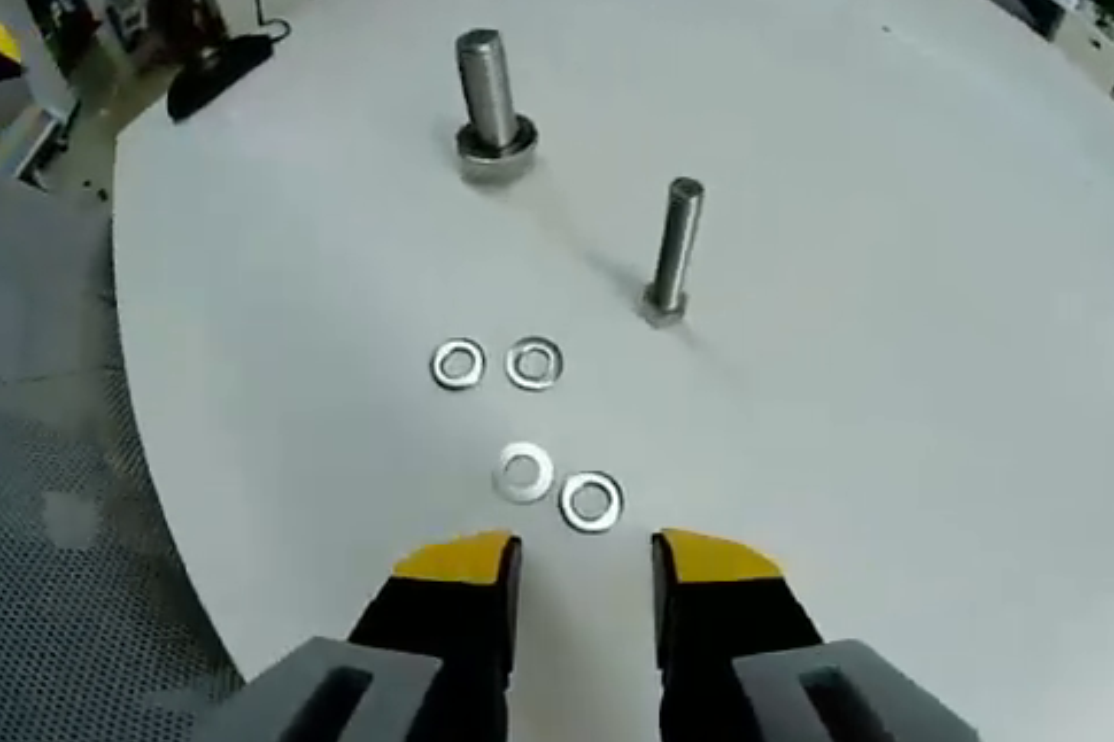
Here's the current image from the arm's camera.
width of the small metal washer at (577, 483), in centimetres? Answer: 1.9cm
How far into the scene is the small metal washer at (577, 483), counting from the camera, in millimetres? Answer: 143mm
